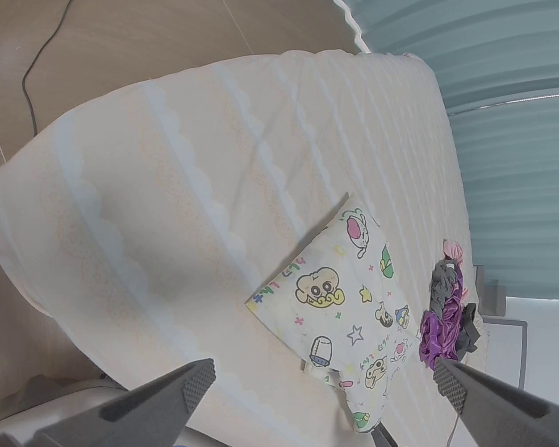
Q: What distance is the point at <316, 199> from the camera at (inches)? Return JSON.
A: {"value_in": 10.4}
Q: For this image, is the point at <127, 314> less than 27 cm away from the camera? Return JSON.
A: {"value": true}
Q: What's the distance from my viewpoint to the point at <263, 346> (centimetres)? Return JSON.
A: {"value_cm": 19.3}
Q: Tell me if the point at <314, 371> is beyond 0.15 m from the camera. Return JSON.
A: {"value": true}
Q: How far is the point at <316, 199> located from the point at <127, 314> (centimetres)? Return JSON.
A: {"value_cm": 21.1}
